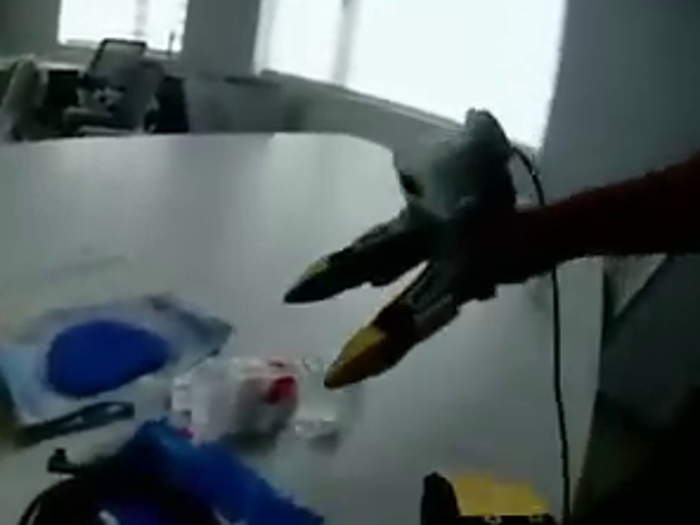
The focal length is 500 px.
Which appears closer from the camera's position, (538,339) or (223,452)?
(223,452)

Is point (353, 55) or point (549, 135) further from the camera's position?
point (353, 55)

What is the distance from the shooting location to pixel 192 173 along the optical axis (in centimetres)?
90.0

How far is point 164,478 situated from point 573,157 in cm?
228.8

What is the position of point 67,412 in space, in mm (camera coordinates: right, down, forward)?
(-193, 112, 303)

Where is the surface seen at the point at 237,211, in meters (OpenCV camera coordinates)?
(-0.179, -0.081, 0.781)

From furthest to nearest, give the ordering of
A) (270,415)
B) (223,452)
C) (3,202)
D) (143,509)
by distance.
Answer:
1. (3,202)
2. (270,415)
3. (223,452)
4. (143,509)

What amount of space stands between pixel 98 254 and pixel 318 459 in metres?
0.368

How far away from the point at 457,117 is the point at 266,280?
2.086 m

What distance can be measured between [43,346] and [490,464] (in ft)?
1.296

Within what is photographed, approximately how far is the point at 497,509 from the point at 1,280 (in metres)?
0.524

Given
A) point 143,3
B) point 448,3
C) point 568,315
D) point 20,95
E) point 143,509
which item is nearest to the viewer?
point 143,509

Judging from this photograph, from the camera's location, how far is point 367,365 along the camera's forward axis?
0.324 m

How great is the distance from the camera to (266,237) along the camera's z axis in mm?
709

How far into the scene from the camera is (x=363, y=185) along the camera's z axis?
108.9 centimetres

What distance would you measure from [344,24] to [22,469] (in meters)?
2.801

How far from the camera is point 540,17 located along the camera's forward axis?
2.079 m

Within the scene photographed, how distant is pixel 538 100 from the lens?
86.64 inches

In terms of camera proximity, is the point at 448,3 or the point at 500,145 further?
the point at 448,3

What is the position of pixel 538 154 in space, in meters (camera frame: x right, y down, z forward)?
(0.932, -0.477, 2.240)

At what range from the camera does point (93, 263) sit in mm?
521

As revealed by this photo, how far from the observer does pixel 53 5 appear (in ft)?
12.173

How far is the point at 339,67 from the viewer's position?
2.709 metres
